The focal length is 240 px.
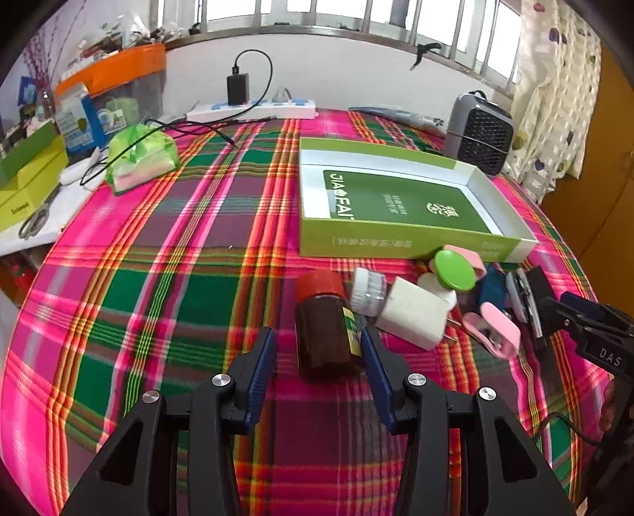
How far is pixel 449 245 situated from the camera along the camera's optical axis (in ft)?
0.540

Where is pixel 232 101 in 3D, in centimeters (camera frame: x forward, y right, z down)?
(37.1, -16.1, -32.4)

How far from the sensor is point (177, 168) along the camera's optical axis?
0.250 meters

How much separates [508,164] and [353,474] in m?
0.813

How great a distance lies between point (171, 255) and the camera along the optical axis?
165 millimetres

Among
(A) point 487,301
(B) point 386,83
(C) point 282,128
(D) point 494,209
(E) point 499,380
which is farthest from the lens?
(B) point 386,83

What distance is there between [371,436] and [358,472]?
21mm

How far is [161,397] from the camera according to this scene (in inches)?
2.42

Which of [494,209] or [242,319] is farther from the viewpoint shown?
[494,209]

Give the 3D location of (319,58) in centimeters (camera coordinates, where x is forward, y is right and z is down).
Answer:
(45.0, 1.0, -53.6)

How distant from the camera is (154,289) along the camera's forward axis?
5.74 inches

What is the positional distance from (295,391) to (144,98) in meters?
0.648

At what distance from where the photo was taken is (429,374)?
125 mm

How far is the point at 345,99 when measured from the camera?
54.3 centimetres

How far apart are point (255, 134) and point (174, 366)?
0.334m

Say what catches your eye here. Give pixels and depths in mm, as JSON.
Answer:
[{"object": "grey fan heater", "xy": [482, 131], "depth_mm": 256}, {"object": "white charger", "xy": [412, 314], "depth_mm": 130}, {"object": "black adapter", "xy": [237, 89], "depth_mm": 352}, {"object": "green-lidded jar", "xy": [454, 270], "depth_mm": 141}, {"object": "red cap", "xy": [320, 284], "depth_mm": 127}, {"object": "open green box lid", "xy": [400, 206], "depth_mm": 225}]

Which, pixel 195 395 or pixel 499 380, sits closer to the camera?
pixel 195 395

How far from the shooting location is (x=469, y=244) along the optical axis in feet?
0.556
